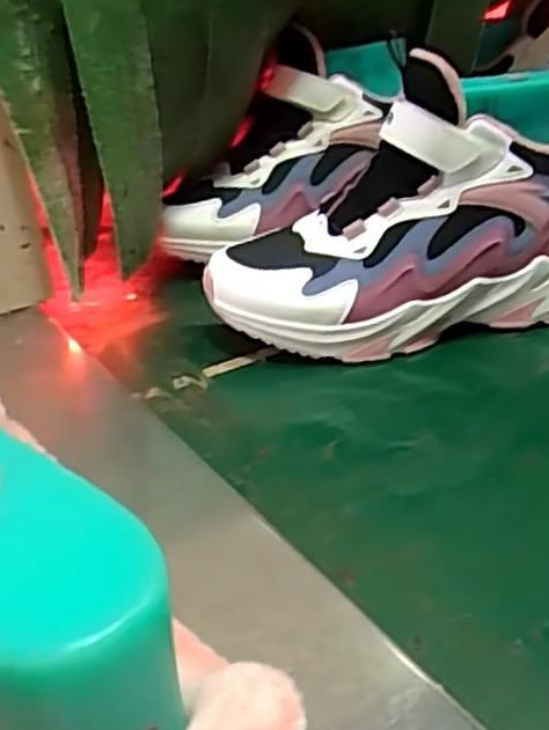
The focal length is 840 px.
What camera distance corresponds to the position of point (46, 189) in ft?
1.694

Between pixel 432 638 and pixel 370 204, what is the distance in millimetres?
283

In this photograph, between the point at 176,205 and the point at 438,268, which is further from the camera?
the point at 176,205

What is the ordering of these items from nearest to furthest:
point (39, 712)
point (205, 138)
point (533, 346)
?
point (39, 712), point (533, 346), point (205, 138)

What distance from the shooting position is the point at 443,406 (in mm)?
551

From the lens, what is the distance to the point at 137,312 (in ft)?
1.985

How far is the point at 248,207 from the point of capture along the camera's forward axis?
0.647 meters

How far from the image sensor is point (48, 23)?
49.8 centimetres

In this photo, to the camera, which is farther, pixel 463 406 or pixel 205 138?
pixel 205 138

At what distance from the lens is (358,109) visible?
0.655m

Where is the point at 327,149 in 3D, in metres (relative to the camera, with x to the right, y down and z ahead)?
(0.041, -0.165, 0.658)

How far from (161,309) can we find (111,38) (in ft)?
0.589

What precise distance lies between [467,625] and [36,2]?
407mm

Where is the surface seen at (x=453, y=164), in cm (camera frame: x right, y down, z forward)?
(10.5, -11.7, 50.2)

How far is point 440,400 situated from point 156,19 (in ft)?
0.987

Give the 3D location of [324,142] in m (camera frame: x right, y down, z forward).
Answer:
(0.039, -0.170, 0.659)

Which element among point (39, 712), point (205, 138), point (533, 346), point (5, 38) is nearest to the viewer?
point (39, 712)

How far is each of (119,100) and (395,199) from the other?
18.3 cm

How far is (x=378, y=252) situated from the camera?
0.509 metres

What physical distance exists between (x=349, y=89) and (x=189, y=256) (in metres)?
0.174

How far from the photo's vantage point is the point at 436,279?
510 mm

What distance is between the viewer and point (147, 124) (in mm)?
555

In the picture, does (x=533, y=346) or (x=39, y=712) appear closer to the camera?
(x=39, y=712)
